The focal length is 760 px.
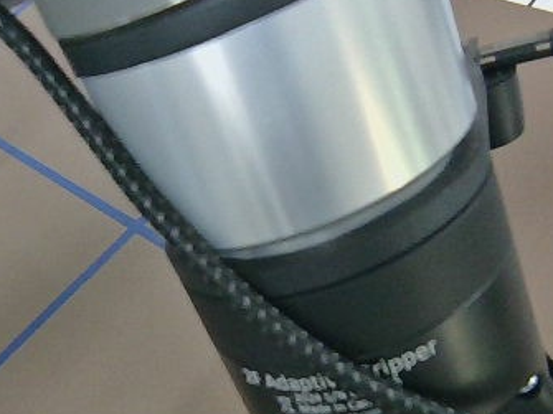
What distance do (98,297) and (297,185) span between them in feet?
1.766

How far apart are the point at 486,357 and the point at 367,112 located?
0.061m

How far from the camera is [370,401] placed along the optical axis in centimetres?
15.4

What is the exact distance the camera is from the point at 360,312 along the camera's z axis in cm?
14.9

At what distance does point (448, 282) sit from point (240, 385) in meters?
0.052

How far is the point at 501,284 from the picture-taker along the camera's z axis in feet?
0.524

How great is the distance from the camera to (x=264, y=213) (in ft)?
0.454

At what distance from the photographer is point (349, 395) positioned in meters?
0.154

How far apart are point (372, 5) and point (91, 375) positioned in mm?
520

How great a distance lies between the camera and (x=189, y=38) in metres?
0.126

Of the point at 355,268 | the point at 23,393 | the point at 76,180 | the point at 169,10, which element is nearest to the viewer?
the point at 169,10

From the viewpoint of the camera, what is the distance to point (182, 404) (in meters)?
0.560

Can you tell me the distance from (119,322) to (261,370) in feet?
1.589

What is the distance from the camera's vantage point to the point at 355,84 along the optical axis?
132 mm

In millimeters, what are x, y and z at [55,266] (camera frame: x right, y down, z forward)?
(-200, 53, 680)

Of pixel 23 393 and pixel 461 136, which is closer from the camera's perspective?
pixel 461 136

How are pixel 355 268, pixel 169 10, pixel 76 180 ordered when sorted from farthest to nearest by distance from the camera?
pixel 76 180 → pixel 355 268 → pixel 169 10

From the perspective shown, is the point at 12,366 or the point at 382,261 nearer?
the point at 382,261

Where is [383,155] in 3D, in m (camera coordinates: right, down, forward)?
(0.019, -0.009, 0.137)

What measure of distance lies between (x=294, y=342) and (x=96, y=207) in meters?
0.596

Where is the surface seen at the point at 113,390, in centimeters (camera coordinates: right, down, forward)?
(-12.8, 14.3, 58.1)

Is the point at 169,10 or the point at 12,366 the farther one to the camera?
the point at 12,366

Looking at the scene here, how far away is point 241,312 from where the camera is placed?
149 millimetres
